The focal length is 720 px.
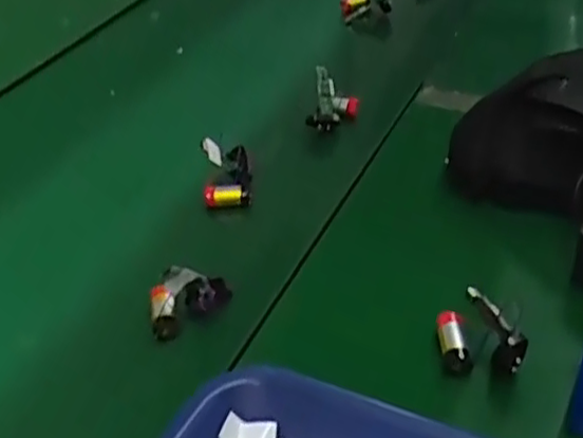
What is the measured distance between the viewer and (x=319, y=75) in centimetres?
61.7

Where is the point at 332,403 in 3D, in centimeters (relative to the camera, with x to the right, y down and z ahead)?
(2.1, 9.6, 37.4)

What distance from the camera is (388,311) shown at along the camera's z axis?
0.508m

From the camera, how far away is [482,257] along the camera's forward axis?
528 millimetres

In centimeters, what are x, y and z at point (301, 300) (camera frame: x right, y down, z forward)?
(0.7, 6.1, 53.4)

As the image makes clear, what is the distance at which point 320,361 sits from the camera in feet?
1.875

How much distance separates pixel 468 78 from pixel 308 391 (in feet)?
1.705

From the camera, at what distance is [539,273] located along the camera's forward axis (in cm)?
52.0

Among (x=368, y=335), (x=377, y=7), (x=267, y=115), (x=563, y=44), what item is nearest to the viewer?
(x=368, y=335)

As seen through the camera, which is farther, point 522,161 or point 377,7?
point 377,7

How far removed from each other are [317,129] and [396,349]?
0.212m

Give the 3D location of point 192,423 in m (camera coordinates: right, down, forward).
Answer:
(-0.050, 0.104, 0.369)

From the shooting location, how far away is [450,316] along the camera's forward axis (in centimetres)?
42.7

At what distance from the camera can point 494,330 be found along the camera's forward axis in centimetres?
41.7

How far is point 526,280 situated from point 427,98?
21.6 centimetres

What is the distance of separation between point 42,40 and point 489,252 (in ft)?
1.961

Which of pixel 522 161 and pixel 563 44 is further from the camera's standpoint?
pixel 563 44

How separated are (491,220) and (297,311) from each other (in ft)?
0.522

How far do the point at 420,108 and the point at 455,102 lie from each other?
0.034 meters

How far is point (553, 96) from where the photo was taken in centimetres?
56.4

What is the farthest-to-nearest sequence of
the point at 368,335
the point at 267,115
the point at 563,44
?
the point at 563,44 > the point at 267,115 > the point at 368,335

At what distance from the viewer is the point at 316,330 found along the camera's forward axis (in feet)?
1.807

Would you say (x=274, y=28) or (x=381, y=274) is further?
(x=274, y=28)
